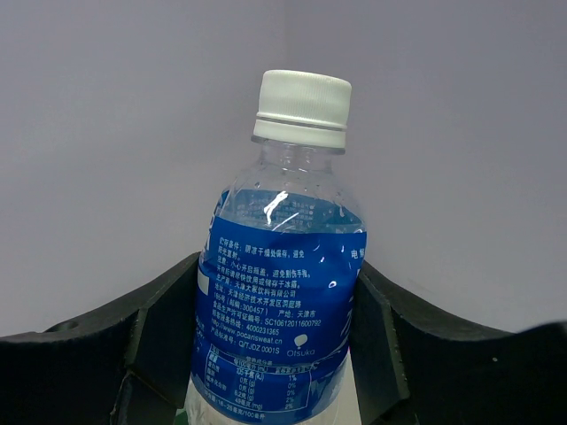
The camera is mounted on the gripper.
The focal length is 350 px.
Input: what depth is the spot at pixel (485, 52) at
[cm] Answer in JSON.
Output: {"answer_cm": 26.0}
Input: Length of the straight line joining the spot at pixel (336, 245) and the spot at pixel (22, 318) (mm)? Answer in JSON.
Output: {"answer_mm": 419}
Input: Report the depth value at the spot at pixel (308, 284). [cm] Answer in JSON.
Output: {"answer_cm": 10.4}
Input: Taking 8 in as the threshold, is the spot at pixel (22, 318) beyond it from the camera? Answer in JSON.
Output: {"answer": true}
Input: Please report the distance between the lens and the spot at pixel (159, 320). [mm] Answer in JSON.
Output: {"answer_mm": 80}
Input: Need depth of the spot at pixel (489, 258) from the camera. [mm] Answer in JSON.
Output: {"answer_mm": 355}
